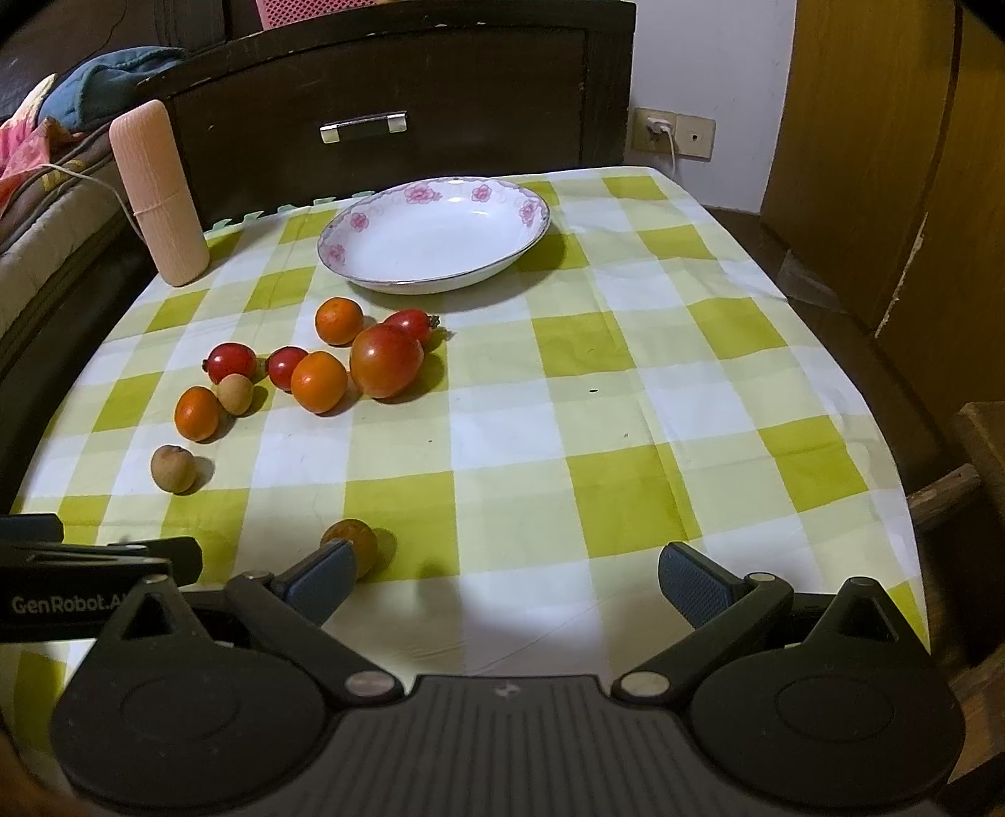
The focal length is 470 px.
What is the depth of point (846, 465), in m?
0.216
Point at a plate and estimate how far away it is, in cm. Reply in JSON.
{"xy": [434, 236], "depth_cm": 36.7}
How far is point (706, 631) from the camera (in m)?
0.068
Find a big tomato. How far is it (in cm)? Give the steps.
Position in the image: (385, 362)
Endpoints: (361, 393), (407, 328)
Size in pixels = sqrt((407 - 361)**2 + (393 - 328)**2) = 80 px
Physical size ~ 4.4 cm
Distance = focal length * physical size / size in pixels = 470 * 4.4 / 80 = 25.9 cm
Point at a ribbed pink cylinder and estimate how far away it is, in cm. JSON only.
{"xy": [159, 195], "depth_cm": 28.5}
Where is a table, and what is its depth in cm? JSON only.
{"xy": [691, 352], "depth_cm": 27.8}
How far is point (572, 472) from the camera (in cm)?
22.9
